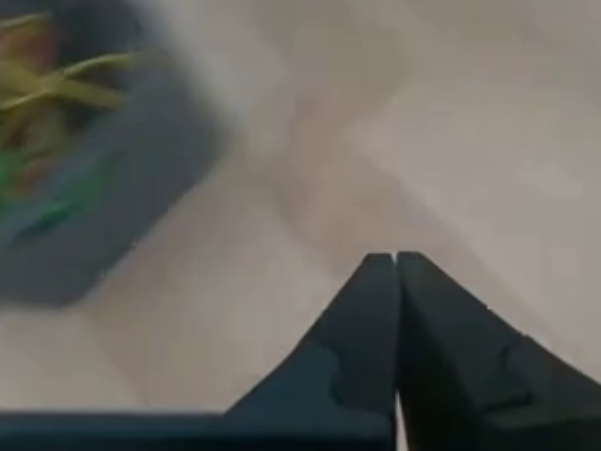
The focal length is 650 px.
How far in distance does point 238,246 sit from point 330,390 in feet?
0.715

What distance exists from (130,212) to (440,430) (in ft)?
0.712

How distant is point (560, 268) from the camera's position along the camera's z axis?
242mm

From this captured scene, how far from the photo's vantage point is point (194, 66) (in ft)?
1.028

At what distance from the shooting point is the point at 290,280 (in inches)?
10.62

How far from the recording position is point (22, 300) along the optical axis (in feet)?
0.868

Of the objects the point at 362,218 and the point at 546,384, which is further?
the point at 362,218

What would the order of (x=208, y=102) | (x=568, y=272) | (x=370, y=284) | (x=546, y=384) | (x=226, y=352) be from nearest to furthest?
(x=546, y=384)
(x=370, y=284)
(x=568, y=272)
(x=226, y=352)
(x=208, y=102)

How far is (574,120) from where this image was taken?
256 mm

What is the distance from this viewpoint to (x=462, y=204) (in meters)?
0.259

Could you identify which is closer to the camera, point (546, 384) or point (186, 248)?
point (546, 384)

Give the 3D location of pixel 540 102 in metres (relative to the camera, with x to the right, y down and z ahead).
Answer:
(0.099, -0.051, 0.262)

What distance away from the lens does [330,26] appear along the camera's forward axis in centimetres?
29.9

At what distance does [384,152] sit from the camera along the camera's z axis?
27.4 cm

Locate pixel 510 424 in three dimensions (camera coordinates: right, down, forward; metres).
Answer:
(0.019, 0.018, 0.058)

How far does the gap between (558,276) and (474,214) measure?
39 mm

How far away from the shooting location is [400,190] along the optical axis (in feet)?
0.878

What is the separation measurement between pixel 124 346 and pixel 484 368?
23.5 cm

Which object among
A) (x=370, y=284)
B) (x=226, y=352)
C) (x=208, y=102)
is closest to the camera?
(x=370, y=284)

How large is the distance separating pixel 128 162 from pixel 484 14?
0.166m

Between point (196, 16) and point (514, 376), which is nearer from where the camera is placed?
point (514, 376)

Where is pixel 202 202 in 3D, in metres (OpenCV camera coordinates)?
(-0.043, -0.011, 0.291)

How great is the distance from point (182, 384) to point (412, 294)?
19.8cm
